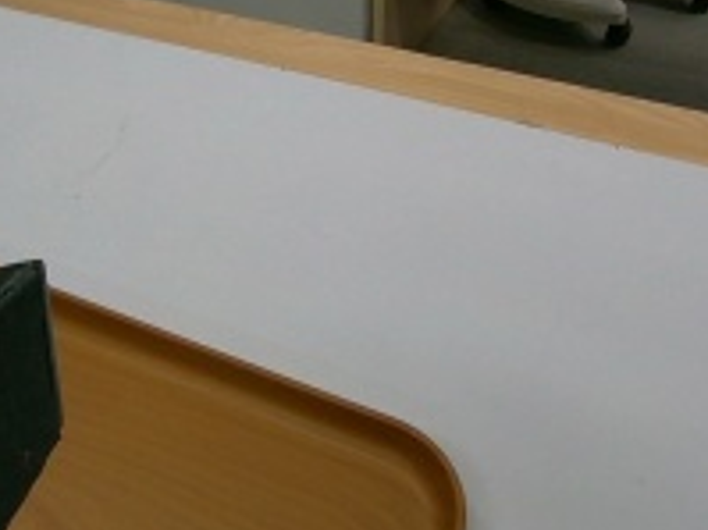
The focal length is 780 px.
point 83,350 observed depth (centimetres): 29.3
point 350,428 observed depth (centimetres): 26.4
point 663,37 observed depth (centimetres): 174.1
